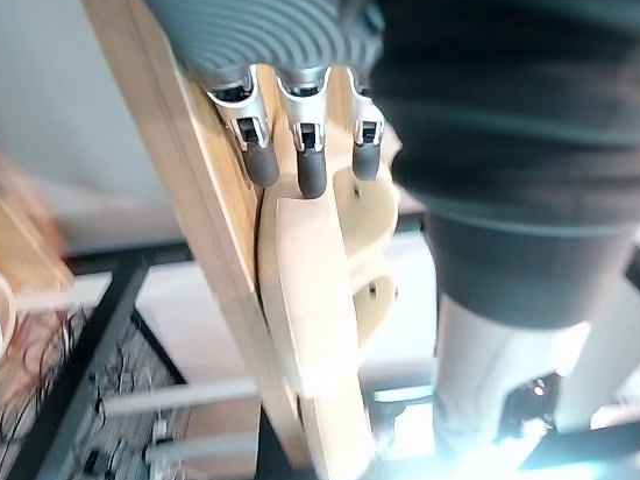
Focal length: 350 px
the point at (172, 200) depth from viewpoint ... 75 mm
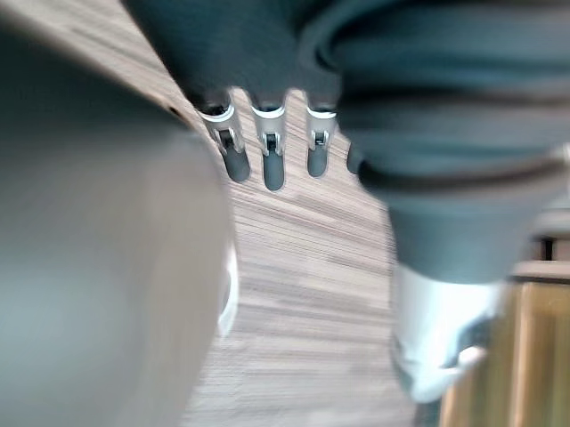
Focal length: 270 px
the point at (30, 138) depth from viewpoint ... 95 mm
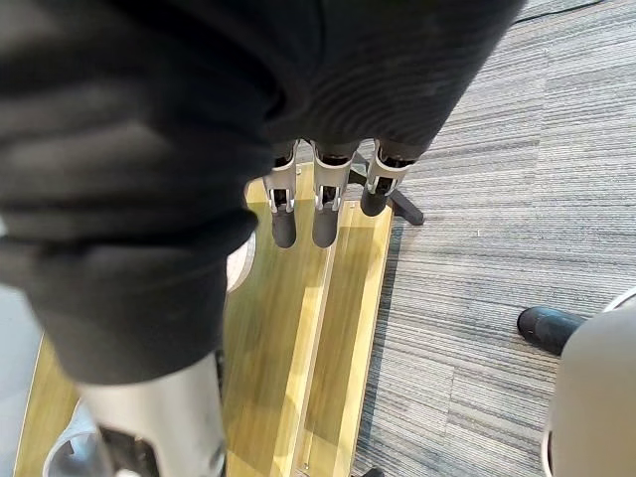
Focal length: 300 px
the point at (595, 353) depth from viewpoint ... 167 mm
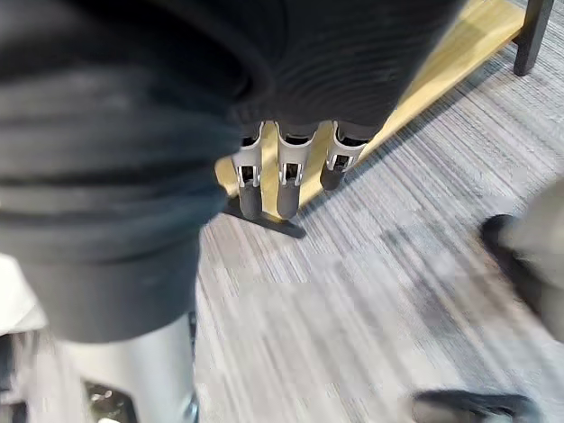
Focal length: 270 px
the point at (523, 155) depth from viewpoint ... 462 mm
